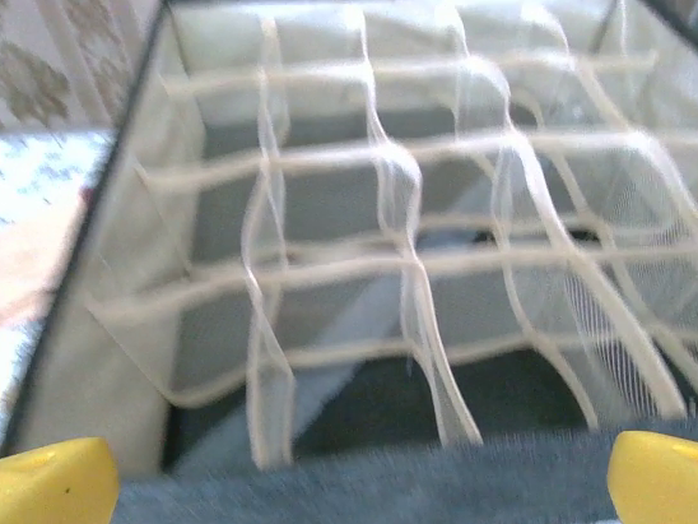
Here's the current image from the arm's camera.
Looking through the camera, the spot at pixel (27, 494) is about 7 centimeters away.
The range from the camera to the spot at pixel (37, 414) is 15 centimeters.
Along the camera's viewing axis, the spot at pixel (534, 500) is 17 centimeters out.
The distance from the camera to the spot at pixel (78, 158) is 38 centimeters.
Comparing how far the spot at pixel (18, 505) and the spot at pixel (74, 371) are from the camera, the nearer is the spot at pixel (18, 505).
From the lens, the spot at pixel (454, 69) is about 30 centimeters away.
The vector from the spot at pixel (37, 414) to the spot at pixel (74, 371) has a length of 2 centimeters.
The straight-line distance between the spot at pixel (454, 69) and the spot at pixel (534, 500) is 24 centimeters.
